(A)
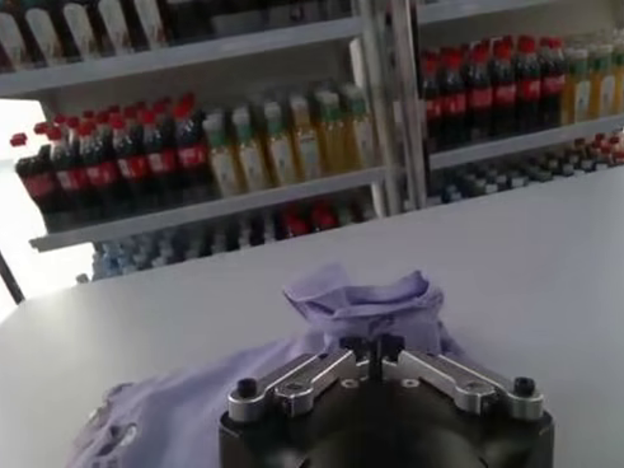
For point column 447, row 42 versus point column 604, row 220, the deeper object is point column 447, row 42.
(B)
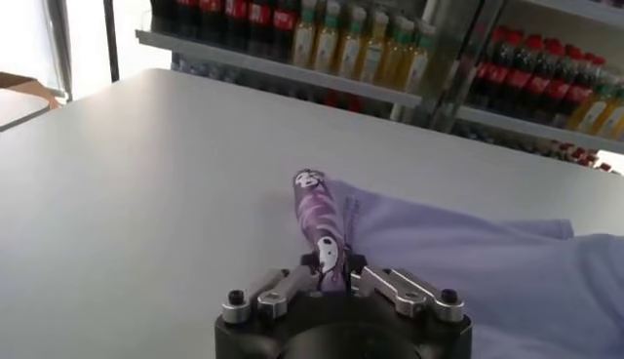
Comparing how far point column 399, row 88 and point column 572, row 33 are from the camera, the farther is point column 572, row 33.
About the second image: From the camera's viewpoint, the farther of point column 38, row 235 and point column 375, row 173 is point column 375, row 173.
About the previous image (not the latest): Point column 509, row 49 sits 1.066 metres from the camera.
